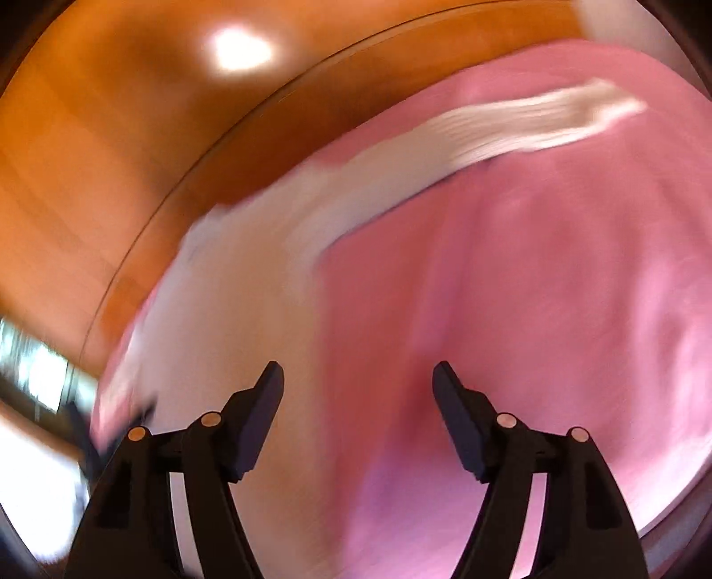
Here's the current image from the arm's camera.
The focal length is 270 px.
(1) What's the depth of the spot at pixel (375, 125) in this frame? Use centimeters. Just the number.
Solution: 35.3
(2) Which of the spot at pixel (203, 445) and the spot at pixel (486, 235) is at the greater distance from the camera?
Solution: spot at pixel (486, 235)
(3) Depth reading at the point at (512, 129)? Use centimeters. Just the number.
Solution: 19.0
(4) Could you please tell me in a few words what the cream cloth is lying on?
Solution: A pink fabric surface
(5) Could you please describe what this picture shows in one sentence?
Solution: A blurry wide-angle view shows a cream garment-like cloth with a ribbed end lying on a pink fabric surface beside a curved-looking wooden panel, with two black gripper fingers in the foreground.
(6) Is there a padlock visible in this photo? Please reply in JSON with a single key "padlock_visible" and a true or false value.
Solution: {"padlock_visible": false}
